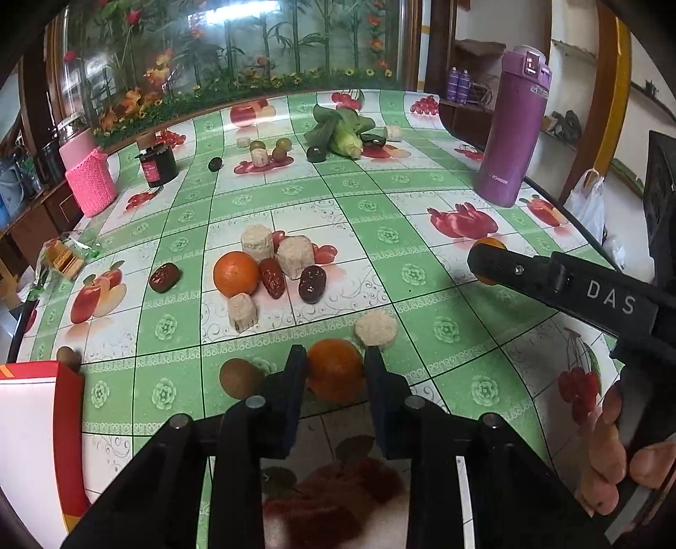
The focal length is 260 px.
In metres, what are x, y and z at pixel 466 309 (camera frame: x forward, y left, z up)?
(0.174, -0.096, -0.018)

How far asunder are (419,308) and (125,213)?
15.48 inches

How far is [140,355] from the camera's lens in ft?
0.473

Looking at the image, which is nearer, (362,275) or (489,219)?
(362,275)

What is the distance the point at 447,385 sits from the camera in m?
0.136

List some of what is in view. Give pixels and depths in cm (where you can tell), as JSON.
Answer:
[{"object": "red box", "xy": [38, 435]}, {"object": "counter", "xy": [444, 296], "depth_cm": 18.3}, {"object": "orange", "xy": [335, 368], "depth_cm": 11.6}, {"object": "kiwi", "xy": [241, 378], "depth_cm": 12.2}]

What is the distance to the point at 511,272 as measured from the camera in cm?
10.9

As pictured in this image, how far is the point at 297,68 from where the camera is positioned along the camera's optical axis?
901mm

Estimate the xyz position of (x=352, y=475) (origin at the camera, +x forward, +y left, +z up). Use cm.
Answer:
(10.4, -0.9, -9.4)

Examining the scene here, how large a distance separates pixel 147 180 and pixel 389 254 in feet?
1.264

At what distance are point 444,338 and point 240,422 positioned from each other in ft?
0.445

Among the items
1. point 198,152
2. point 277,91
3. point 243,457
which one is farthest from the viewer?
point 277,91

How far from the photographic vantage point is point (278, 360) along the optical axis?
0.493 feet

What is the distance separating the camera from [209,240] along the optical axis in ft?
0.729

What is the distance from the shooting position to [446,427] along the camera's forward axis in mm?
65

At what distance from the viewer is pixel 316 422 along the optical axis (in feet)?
0.406

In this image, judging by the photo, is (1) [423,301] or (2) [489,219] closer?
(1) [423,301]

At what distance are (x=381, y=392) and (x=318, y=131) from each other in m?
0.381
